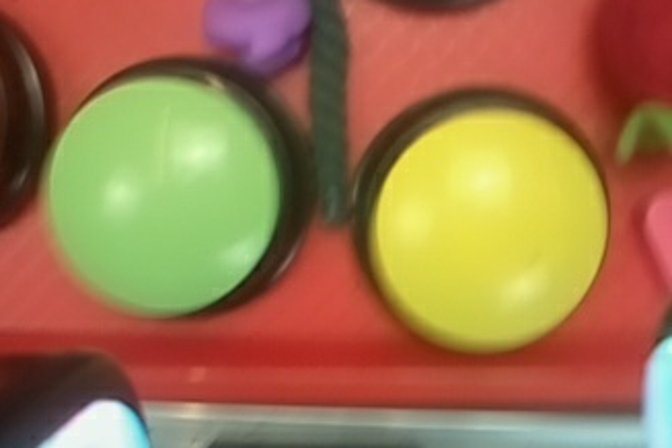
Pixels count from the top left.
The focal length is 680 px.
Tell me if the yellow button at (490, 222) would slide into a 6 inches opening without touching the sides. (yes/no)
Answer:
yes
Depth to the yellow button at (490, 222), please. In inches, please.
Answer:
Looks like 7.8 inches.
